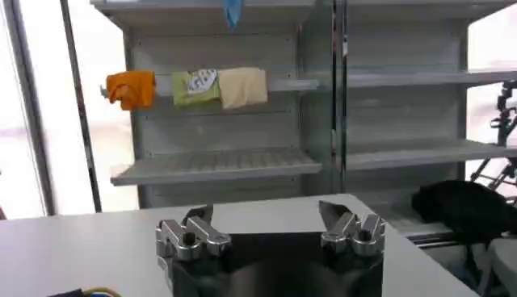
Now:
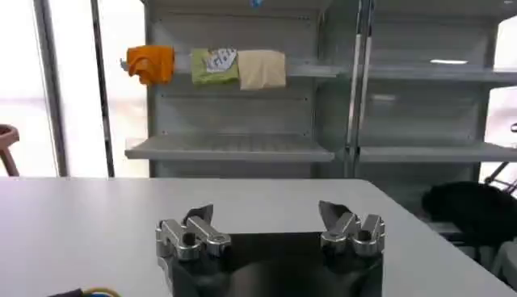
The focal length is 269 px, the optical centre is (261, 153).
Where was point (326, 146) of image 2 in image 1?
[314, 157]
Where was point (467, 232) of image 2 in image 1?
[457, 232]
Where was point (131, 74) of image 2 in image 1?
[112, 101]
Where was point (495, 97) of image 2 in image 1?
[472, 95]
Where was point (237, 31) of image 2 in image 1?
[216, 49]
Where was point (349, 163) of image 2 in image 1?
[336, 173]
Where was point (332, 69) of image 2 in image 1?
[312, 82]
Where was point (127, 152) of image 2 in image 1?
[113, 179]
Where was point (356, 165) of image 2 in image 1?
[344, 174]
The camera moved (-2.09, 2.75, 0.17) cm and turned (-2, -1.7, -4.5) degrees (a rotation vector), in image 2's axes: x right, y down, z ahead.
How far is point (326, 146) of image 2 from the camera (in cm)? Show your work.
Same point in image 1: (314, 157)
Lens distortion: small
With the camera's turn undone = (314, 157) rotated by (2, 1.7, 4.5) degrees = (322, 152)
Parallax in y = 152 - 146 = 6 px, too small to triangulate
Estimated depth ~ 134.2 cm
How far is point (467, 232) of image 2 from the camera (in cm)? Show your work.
Same point in image 1: (457, 232)
Lens distortion: small
With the camera's turn undone = (457, 232) rotated by (2, 1.7, 4.5) degrees = (461, 239)
Parallax in y = 239 - 232 = 7 px, too small to triangulate
Estimated depth ~ 114.5 cm
